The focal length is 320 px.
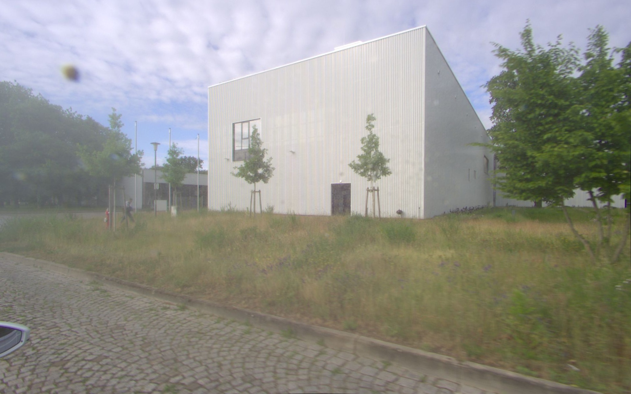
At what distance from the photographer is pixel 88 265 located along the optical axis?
6.99 metres

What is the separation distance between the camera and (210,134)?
38.4 meters

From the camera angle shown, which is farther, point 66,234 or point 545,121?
point 66,234

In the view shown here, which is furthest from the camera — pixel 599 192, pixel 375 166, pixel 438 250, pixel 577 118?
pixel 375 166

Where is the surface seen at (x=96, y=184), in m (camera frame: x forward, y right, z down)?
(44.81, -30.49, -2.52)

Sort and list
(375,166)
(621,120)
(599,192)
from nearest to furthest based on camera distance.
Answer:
(621,120)
(599,192)
(375,166)

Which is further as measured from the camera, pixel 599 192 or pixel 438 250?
pixel 438 250

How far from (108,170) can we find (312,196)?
1863 centimetres

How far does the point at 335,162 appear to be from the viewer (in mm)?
28968

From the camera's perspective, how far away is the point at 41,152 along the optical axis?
37023mm

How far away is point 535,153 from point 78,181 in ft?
167

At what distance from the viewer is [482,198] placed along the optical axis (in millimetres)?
57575

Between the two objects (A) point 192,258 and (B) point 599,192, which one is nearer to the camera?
(B) point 599,192

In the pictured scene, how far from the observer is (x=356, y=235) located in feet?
32.4

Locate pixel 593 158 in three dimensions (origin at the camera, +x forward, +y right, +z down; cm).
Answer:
(523, 450, -70)

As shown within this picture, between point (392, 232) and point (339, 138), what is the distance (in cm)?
2054

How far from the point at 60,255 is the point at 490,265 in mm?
10341

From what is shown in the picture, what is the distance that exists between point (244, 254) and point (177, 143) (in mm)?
21811

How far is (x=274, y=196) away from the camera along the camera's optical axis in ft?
108

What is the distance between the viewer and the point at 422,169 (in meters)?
24.8

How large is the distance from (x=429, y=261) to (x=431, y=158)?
2124 cm

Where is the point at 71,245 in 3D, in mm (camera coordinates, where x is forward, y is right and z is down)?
(9795, -7417, 1250)

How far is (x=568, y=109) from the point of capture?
615cm
